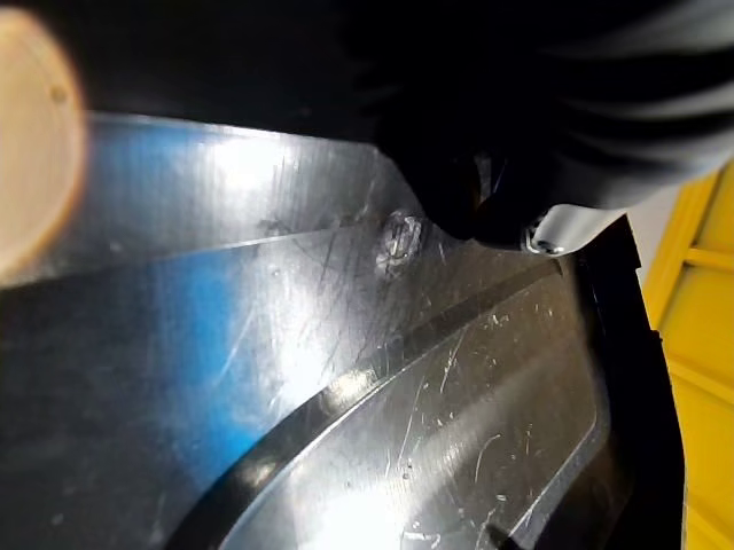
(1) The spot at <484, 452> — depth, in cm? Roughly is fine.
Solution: 12 cm
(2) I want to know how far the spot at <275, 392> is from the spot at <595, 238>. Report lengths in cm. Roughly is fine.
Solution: 16 cm
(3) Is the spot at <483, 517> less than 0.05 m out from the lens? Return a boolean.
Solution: False
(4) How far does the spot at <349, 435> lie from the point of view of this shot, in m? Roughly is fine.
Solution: 0.08 m
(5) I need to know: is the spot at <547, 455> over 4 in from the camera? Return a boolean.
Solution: True
